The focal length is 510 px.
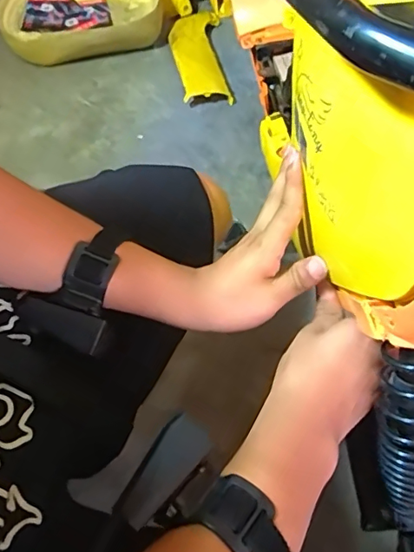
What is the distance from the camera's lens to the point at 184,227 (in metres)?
0.602

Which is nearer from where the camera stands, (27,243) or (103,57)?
(27,243)

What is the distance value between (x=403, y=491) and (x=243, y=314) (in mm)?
184

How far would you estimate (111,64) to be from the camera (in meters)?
1.163

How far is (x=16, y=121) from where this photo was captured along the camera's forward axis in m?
1.065

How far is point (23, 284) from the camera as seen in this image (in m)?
0.425

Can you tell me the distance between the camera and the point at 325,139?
0.314 m

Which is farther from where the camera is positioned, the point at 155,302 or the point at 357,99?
the point at 155,302

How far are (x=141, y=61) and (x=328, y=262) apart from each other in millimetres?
959

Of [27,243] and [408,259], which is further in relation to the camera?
[27,243]

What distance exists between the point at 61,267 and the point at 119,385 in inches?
4.76

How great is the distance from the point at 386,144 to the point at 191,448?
214 mm

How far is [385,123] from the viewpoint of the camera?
0.217m

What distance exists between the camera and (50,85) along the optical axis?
1.119 m

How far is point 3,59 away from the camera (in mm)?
1180

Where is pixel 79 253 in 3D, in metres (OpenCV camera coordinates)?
(-0.101, -0.018, 0.406)

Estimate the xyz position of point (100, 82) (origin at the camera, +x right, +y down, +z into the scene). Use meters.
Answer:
(-0.239, -0.435, 1.127)

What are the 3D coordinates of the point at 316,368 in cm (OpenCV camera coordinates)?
(8.0, 6.7, 37.2)

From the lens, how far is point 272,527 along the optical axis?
292mm

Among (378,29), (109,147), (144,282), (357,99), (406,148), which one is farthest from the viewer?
(109,147)

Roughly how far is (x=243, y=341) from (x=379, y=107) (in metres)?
0.555

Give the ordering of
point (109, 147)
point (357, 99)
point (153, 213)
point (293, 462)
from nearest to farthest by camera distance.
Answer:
point (357, 99) → point (293, 462) → point (153, 213) → point (109, 147)

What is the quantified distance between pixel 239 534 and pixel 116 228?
0.399 meters
